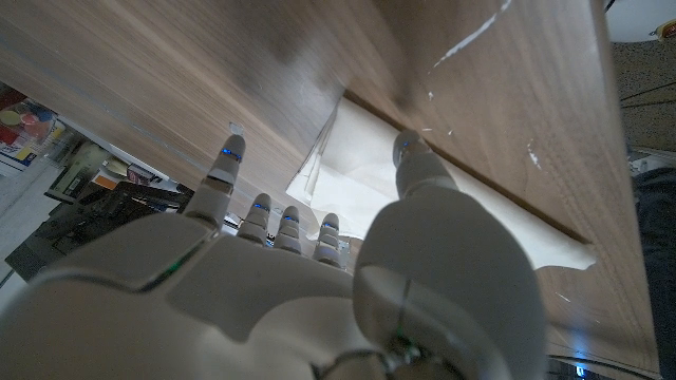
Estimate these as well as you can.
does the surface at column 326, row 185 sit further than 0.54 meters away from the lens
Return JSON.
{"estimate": false}
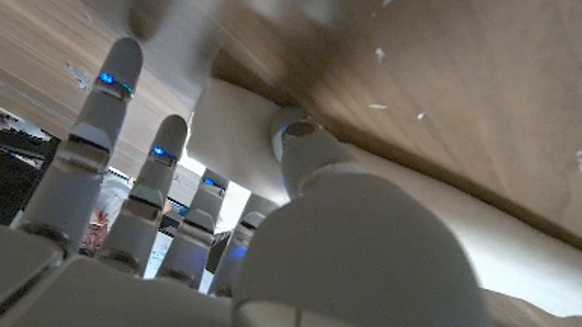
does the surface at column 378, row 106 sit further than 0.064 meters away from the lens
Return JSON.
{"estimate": true}
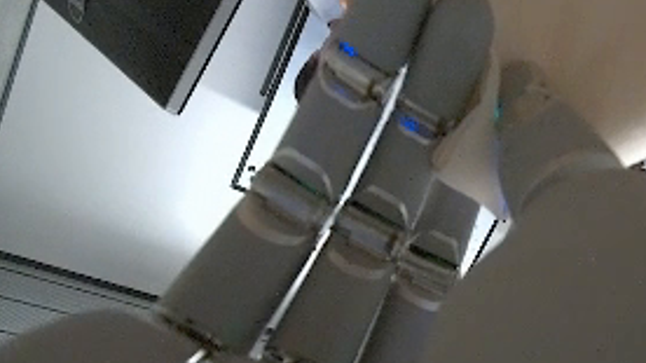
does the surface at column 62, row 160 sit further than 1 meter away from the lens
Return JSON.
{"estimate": true}
